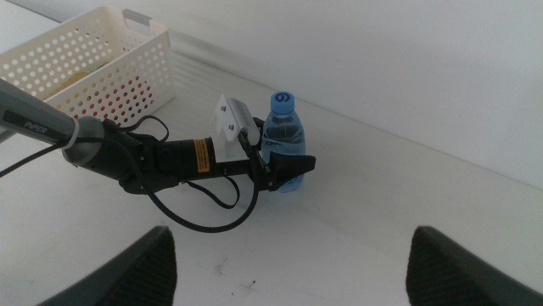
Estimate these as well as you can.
forward reach from the fingertips to the bottle near (283, 137): 37.8 centimeters
